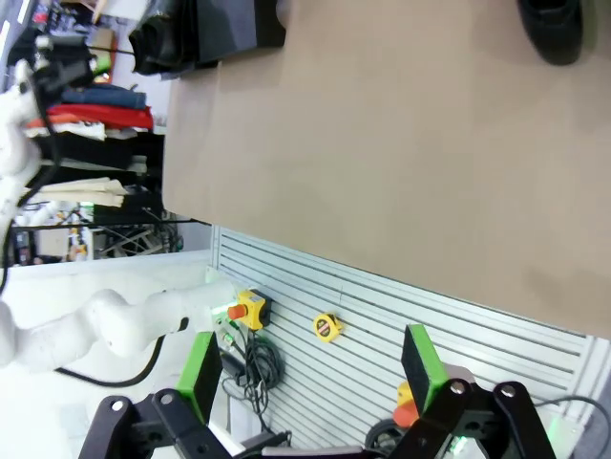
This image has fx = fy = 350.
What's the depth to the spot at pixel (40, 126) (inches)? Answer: approx. 48.9 in
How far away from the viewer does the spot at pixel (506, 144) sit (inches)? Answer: approx. 13.5 in
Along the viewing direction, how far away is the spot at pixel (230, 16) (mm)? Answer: approx. 565 mm
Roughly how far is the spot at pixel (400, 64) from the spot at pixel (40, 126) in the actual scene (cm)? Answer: approx. 163.4 cm
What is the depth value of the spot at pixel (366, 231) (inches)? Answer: approx. 19.4 in
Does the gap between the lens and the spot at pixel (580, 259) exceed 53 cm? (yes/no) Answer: no
